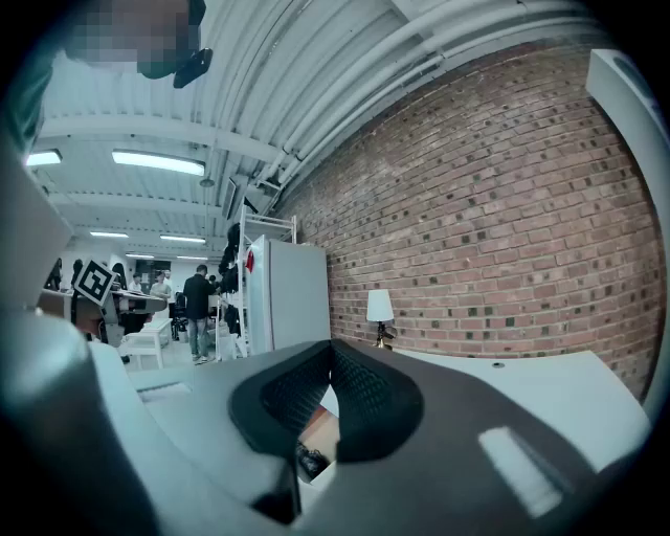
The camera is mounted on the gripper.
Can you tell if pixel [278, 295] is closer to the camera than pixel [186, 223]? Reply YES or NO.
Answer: YES
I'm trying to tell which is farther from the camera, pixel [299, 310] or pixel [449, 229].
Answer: Pixel [299, 310]
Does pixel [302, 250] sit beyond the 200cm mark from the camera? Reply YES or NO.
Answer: NO
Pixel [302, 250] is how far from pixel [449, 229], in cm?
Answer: 97.3cm
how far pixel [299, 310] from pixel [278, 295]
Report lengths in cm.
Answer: 19.4cm
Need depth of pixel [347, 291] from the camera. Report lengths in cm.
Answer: 123.3cm
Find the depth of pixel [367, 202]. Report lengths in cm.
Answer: 110.0cm
